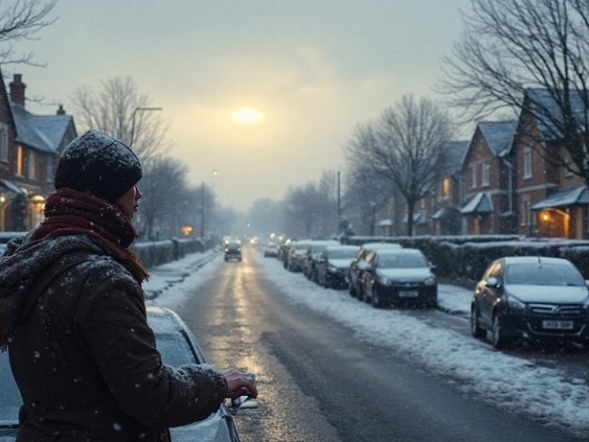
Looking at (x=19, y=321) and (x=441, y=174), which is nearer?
(x=19, y=321)

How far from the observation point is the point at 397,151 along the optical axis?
1627 inches

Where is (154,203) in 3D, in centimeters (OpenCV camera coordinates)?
(-1000, -123, 5078)

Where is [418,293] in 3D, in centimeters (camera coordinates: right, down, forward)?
(332, 196, 1909)

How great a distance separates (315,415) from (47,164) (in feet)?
138

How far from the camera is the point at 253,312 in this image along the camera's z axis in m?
18.3

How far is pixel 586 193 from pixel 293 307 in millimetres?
20583

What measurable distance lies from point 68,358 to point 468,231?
169ft

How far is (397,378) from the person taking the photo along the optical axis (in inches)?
363

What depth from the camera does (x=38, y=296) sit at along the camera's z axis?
2.06 metres

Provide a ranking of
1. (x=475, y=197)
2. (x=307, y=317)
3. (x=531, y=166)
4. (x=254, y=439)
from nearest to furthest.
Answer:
(x=254, y=439), (x=307, y=317), (x=531, y=166), (x=475, y=197)

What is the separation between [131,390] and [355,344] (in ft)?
34.8

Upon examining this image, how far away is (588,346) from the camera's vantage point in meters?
12.2

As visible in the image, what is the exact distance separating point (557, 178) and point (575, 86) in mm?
20239

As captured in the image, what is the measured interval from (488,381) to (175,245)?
44289 mm

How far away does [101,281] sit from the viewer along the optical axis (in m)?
2.02

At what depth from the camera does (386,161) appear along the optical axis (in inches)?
1602

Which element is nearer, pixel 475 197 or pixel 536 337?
pixel 536 337

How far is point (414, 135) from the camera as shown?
4108 cm

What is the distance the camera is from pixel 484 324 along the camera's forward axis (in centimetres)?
1281

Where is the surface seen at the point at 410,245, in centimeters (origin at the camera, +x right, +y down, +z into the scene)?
(564, 121, 3456)

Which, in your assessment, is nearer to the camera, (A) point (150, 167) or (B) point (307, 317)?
(B) point (307, 317)

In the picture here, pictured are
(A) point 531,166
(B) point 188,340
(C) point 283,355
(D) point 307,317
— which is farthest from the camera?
(A) point 531,166
